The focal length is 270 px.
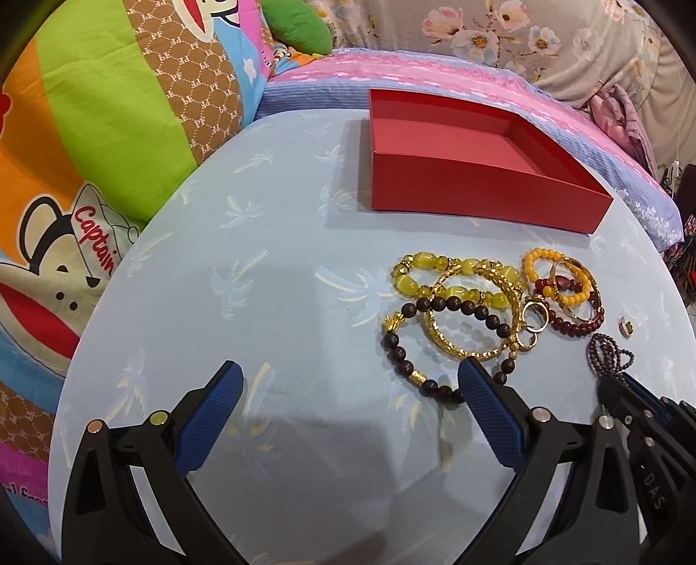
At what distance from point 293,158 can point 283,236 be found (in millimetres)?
128

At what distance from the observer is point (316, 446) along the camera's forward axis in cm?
10.5

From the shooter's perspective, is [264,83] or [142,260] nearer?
[142,260]

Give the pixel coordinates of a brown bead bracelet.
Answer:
(404, 370)

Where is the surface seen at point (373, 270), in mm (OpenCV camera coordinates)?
(16, -7, 167)

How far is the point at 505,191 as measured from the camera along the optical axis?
0.172m

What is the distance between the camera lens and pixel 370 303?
0.153 m

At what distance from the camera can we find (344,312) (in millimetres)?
149

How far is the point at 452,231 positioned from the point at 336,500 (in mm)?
187

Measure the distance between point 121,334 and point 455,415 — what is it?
21.4 centimetres

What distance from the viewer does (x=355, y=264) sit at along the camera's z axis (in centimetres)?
17.1

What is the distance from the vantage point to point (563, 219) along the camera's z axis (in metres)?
0.183

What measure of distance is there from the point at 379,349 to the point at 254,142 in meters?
0.309

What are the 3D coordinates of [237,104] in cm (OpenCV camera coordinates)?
(-17.0, -27.4, 32.1)

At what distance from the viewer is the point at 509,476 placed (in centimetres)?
8.8

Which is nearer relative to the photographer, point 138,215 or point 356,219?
point 356,219

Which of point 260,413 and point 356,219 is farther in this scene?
point 356,219

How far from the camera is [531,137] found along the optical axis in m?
0.275
